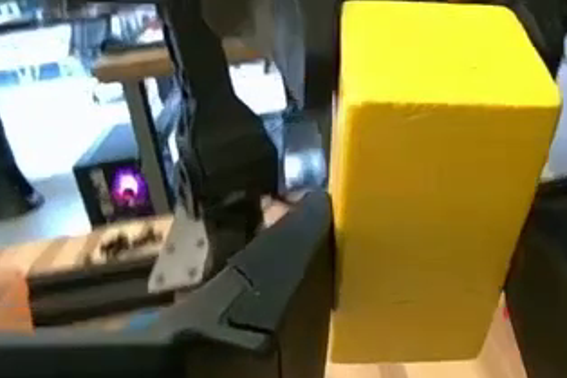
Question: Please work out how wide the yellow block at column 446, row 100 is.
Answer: About 3.0 cm

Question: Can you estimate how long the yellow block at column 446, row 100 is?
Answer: About 6.4 cm

